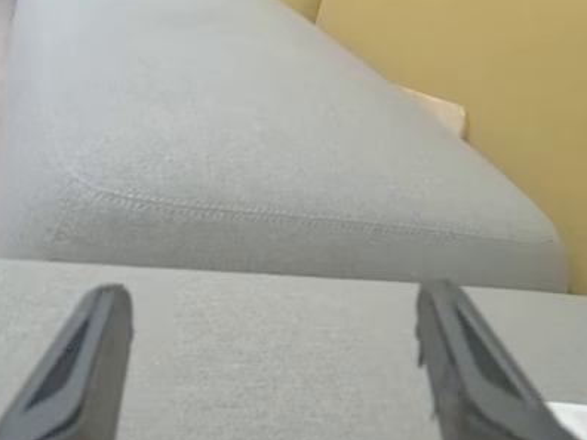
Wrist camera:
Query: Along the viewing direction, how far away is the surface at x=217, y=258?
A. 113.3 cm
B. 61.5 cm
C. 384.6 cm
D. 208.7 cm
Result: B
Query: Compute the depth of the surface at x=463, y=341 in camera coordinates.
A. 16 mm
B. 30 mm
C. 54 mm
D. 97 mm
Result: D
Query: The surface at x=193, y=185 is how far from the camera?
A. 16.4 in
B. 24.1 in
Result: B
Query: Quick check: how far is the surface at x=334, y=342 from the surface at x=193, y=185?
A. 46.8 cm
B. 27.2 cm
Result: B
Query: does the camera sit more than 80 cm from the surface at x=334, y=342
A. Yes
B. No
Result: B
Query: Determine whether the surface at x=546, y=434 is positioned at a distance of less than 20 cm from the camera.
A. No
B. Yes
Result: B
